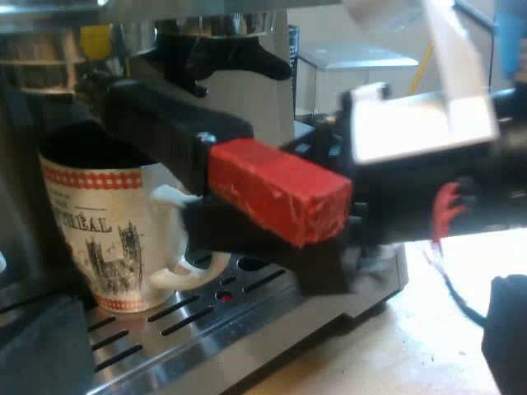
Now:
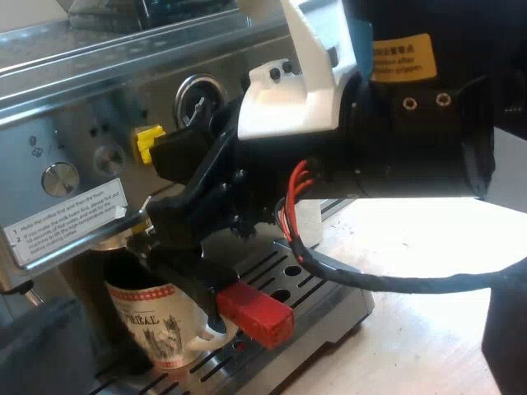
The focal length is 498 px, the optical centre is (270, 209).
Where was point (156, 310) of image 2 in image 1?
[108, 209]
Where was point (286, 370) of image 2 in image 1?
[285, 342]
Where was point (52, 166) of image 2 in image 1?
out of view
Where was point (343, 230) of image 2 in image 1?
hidden
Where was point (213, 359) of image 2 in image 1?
[184, 309]
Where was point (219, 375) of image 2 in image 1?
[188, 332]
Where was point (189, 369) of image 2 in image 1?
[148, 317]
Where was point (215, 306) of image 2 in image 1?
[204, 171]
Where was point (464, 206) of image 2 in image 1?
hidden
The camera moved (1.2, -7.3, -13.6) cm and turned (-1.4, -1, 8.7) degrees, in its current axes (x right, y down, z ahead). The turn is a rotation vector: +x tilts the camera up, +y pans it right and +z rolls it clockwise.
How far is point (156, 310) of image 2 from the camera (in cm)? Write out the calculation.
In image 1: (108, 209)
Lens distortion: small
Without the rotation = (108, 209) rotated by (1.4, 1, -8.7) degrees = (119, 221)
Parallax in y = 221 - 310 = -89 px
Pixels from centre = 221 - 209 = 12 px
Depth = (focal length × move down - pixels from centre × move ahead) / parallax = (498 × (-7.3) - 12 × (-13.6)) / (-89) = (-3635.4 - (-163.2)) / (-89) = -3472.2 / (-89) = 39.0 cm
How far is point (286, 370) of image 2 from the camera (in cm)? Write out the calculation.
In image 1: (285, 342)
Lens distortion: small
Without the rotation = (285, 342) rotated by (1.4, 1, -8.7) degrees = (312, 325)
Parallax in y = 325 - 370 = -45 px
Pixels from centre = 325 - 209 = 116 px
Depth = (focal length × move down - pixels from centre × move ahead) / parallax = (498 × (-7.3) - 116 × (-13.6)) / (-45) = (-3635.4 - (-1577.6)) / (-45) = -2057.8 / (-45) = 45.7 cm
